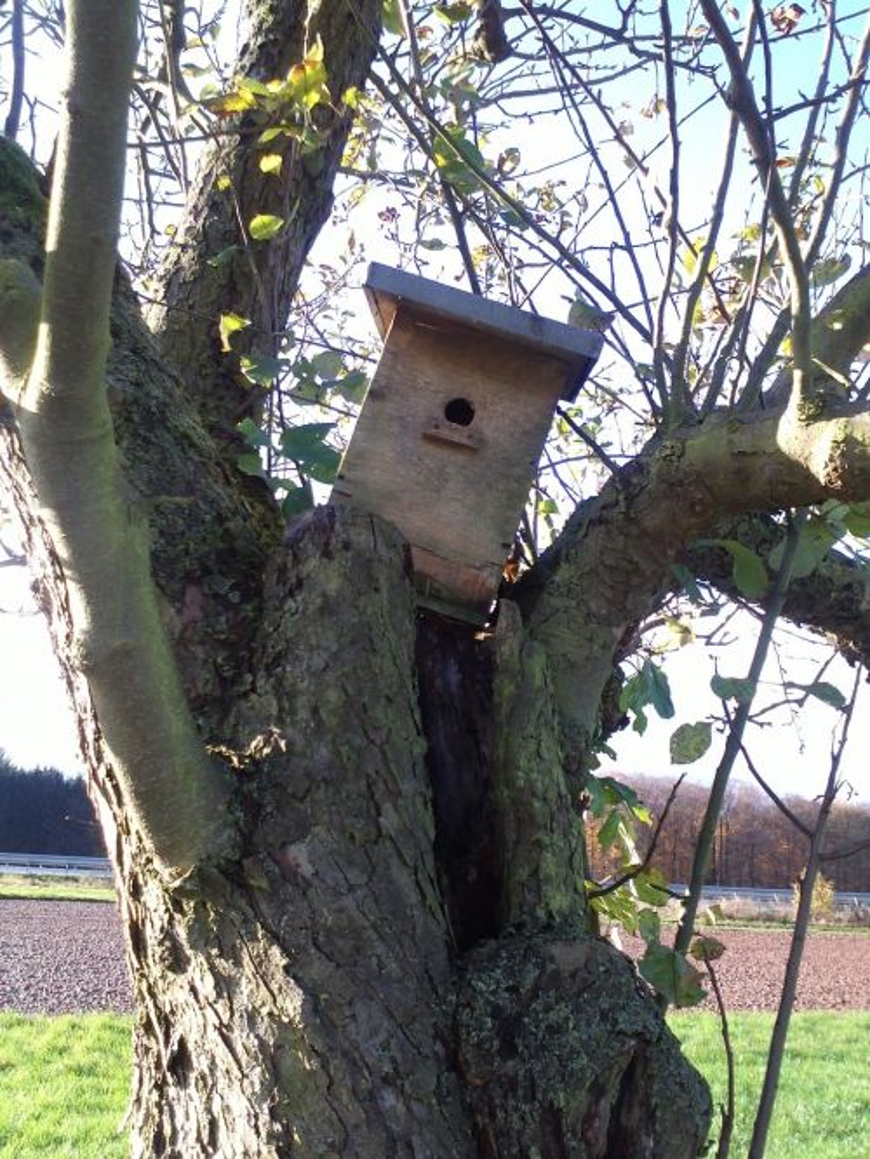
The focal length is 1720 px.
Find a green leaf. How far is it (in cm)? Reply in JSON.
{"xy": [310, 79], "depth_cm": 156.8}
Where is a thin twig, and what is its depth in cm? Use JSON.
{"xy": [797, 940], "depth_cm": 133.7}
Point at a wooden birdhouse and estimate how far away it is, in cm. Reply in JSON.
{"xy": [458, 428], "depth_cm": 155.6}
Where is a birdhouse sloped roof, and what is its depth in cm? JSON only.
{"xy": [482, 319], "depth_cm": 150.1}
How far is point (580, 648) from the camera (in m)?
1.43
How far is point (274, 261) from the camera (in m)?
1.81
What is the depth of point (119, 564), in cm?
120.1
